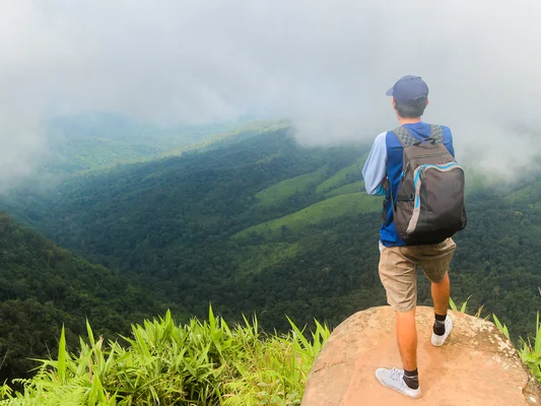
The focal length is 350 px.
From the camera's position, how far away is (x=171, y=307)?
71782 millimetres

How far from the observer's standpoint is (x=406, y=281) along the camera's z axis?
10.3ft

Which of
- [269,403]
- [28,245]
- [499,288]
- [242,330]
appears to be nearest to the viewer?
[269,403]

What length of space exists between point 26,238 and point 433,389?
90.7 meters

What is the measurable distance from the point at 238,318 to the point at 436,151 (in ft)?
225

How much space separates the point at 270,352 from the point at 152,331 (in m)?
1.60

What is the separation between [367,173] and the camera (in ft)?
10.2

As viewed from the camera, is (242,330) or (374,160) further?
(242,330)

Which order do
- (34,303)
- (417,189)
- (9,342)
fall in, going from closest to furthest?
(417,189) → (9,342) → (34,303)

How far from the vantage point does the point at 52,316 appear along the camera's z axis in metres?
43.7

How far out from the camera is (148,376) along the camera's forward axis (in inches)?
159

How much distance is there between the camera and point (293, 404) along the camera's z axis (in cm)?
358

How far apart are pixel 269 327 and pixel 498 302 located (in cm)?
3562

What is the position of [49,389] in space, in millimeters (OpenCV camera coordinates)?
(-2467, 2081, 4031)

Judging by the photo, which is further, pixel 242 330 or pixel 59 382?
pixel 242 330

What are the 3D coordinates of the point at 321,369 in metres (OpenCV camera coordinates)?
(0.54, 1.76, 3.72)

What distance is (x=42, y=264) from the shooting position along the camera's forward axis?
7175 cm

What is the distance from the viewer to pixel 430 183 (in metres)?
2.73

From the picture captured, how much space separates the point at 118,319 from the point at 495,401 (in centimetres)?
5822

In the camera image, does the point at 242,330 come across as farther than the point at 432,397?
Yes

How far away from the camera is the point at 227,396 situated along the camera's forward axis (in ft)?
12.7

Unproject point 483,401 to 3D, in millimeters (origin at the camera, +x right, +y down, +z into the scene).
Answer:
(1878, 1746, 3065)

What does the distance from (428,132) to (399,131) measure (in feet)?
0.87
